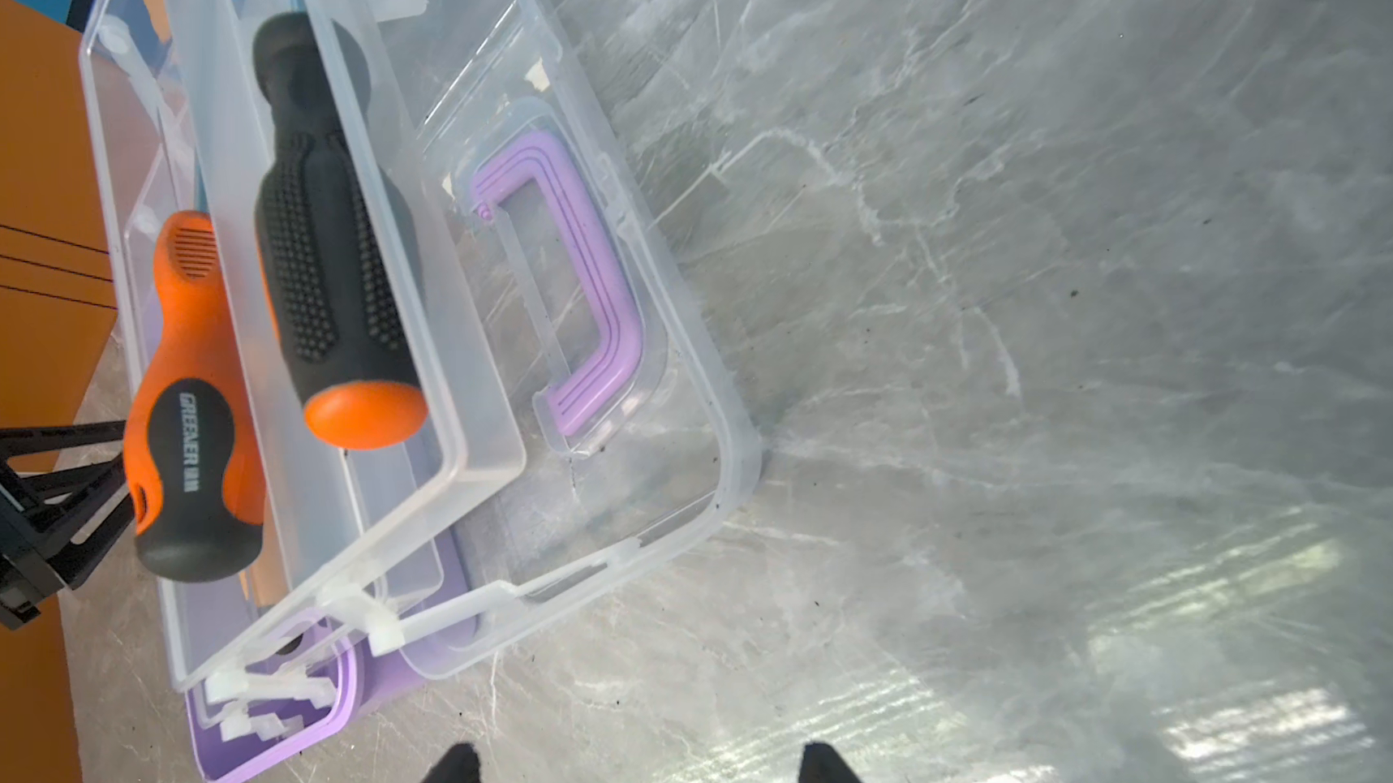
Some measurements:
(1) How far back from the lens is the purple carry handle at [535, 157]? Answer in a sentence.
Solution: The photo places the purple carry handle at [535, 157] at a depth of 25.8 cm.
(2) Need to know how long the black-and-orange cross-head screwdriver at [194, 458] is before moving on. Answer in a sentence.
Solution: The span of the black-and-orange cross-head screwdriver at [194, 458] along its longest direction is 9.8 cm.
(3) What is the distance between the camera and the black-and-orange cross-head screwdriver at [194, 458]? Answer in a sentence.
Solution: From the viewpoint of this photo, the black-and-orange cross-head screwdriver at [194, 458] is 14.2 cm away.
